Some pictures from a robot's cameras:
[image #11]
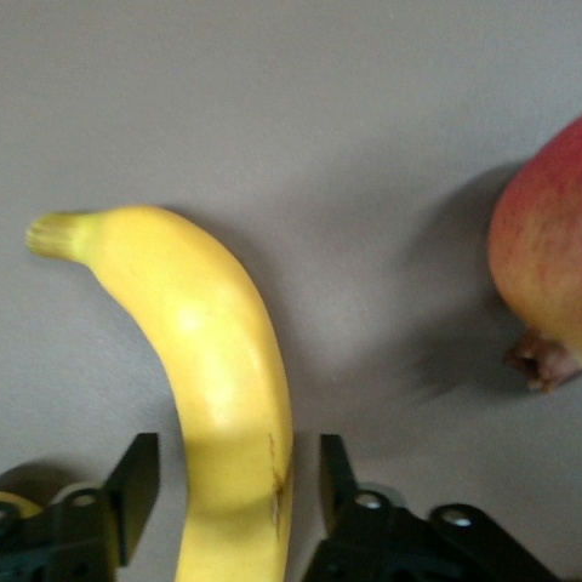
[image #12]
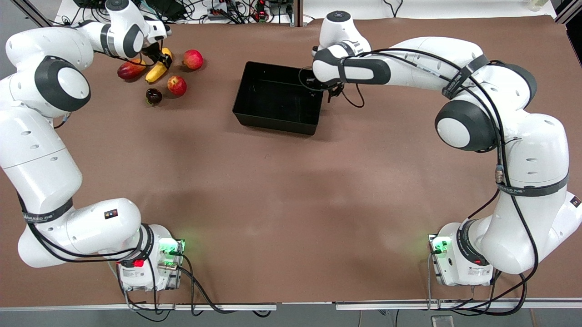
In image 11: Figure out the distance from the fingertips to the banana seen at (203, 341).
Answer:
The gap is 55 millimetres.
